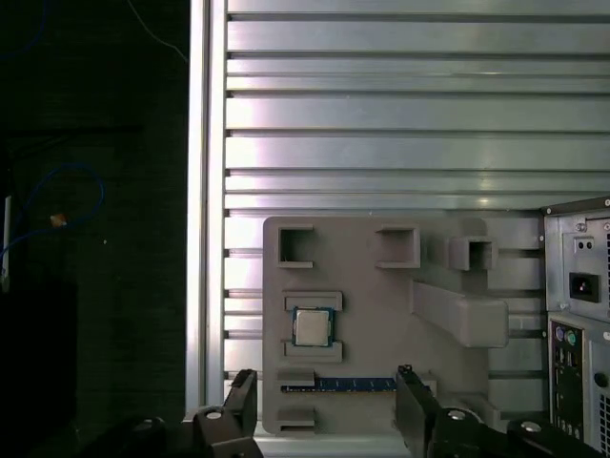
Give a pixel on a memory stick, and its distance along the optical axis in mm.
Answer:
(355, 385), 349 mm

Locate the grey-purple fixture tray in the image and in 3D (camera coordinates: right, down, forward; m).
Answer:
(381, 287), at (0.074, 0.052, 0.366)

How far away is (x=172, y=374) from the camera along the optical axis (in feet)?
3.949

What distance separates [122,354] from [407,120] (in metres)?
1.189

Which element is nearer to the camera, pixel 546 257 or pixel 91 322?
pixel 546 257

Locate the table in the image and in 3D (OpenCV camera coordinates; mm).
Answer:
[381,125], at (77, -109, 379)

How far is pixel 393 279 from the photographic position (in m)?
0.366

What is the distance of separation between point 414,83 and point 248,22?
7.10 inches

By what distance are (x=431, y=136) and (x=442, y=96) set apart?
43mm

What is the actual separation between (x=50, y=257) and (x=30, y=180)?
0.856ft

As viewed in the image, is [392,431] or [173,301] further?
[173,301]

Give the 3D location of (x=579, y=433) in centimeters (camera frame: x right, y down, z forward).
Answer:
(23.7, 17.3, 32.3)

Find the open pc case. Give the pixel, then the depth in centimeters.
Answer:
[577,316], 33.5 centimeters

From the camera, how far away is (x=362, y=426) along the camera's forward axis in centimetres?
36.0

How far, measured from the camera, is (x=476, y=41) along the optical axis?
0.382 m

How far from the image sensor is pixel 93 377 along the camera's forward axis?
1.199 m

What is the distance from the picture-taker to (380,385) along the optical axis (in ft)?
1.135

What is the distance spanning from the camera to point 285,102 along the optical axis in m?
0.380

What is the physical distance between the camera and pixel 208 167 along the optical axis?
1.245ft

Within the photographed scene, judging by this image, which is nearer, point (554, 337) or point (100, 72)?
point (554, 337)

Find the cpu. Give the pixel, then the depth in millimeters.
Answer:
[312, 327], 351 millimeters

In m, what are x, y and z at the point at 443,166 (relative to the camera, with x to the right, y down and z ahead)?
(0.139, -0.067, 0.378)
